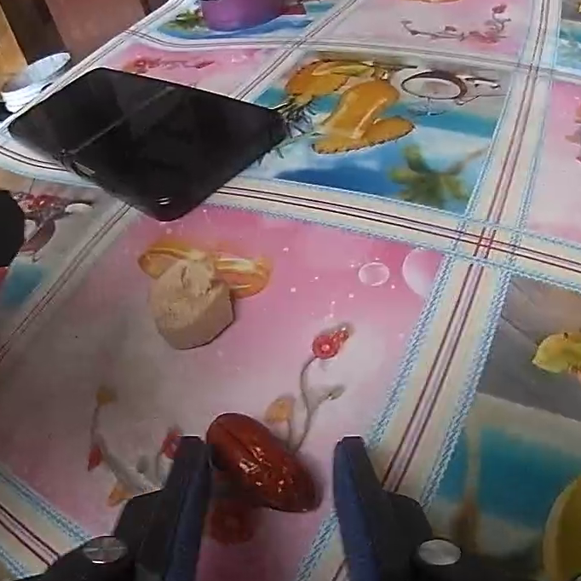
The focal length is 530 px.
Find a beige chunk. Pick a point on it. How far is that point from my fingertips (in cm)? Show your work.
Where the fingertips would meet: pixel (269, 462), depth ≈ 12.9 cm
Beige chunk: pixel (191, 304), depth ≈ 16.7 cm
Forward = object depth − fingertip depth = 16.7 − 12.9 = 3.8 cm
Right of the fingertips ≈ -2.5 cm
Down from the fingertips ≈ -4.1 cm
Total distance = √(forward² + right² + down²) = √(3.8² + (-2.5)² + (-4.1)²) = 6.1 cm
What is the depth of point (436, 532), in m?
0.112
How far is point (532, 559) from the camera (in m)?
0.102
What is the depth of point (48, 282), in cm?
20.0
